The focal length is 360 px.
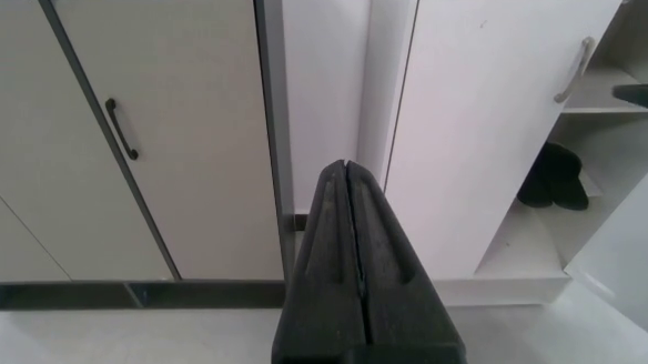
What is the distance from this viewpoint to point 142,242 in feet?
2.62

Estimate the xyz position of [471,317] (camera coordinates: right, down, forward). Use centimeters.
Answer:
(43.4, 40.2, 106.6)

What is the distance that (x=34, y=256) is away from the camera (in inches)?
32.74

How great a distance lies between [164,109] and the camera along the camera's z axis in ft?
1.87

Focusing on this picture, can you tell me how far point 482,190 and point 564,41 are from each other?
31.1 centimetres

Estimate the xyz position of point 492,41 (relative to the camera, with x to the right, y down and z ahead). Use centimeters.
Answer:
(23.9, -20.0, 52.2)

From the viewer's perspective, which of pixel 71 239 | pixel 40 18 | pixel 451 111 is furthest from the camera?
pixel 71 239

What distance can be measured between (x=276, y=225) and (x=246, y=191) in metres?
0.12

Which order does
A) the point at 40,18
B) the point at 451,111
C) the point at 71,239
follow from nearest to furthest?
1. the point at 40,18
2. the point at 451,111
3. the point at 71,239

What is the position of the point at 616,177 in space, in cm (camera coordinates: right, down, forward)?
(66.4, -1.1, 82.9)

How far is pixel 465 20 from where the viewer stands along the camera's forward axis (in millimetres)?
497

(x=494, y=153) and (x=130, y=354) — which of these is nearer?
(x=494, y=153)

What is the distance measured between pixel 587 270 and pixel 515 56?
2.250ft

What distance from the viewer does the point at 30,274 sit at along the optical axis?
2.902ft

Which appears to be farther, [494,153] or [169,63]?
[494,153]

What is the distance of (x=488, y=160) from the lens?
0.69 meters

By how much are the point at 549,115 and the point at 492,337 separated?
698mm

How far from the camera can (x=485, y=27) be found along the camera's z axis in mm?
507

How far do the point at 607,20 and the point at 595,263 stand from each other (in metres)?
0.65

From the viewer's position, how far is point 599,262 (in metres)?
0.89

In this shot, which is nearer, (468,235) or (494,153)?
(494,153)

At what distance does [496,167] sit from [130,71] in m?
0.66

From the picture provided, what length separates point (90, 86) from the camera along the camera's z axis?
53.8 cm
